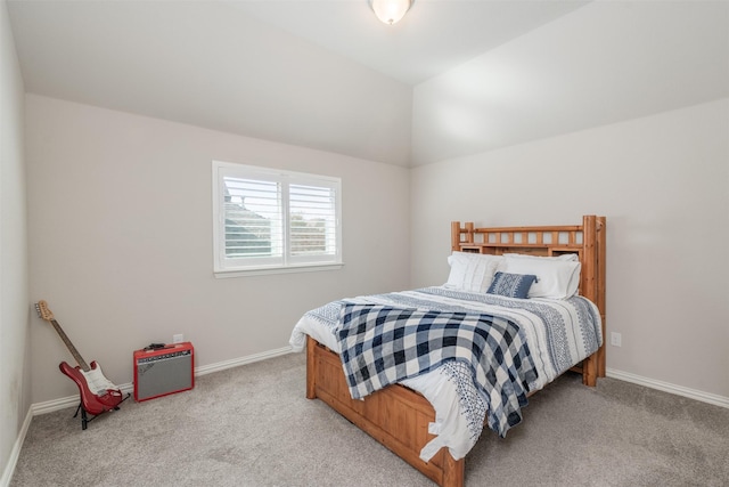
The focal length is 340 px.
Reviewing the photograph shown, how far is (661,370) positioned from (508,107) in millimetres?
2580

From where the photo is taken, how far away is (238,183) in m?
3.27

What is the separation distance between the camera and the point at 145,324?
2779 mm

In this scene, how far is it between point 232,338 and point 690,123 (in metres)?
4.23

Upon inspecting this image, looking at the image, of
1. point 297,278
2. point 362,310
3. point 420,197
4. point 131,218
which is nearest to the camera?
point 362,310

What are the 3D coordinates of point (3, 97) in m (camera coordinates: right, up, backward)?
(-1.80, 0.73, -1.68)

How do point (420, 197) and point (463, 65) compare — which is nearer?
point (463, 65)

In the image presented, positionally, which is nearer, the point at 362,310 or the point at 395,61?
the point at 362,310

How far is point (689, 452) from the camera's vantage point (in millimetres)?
1897

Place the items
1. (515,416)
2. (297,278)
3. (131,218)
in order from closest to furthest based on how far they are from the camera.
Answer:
(515,416)
(131,218)
(297,278)

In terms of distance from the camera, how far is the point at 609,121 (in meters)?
2.91

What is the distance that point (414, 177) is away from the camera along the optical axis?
4715mm

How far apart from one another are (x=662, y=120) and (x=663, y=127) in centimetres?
6

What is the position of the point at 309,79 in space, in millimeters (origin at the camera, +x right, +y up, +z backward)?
(-489, 1452, -2975)

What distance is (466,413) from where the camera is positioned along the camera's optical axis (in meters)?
1.49

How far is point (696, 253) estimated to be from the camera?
8.36 ft

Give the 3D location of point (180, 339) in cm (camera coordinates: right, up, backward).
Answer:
(-161, -84, -295)

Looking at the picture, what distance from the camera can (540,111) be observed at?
3092 millimetres

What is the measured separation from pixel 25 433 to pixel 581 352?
375cm

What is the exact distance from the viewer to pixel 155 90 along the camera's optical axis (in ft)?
8.55

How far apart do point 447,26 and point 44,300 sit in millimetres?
3515

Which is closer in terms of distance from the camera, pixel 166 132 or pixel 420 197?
pixel 166 132

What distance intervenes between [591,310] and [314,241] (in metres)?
2.71
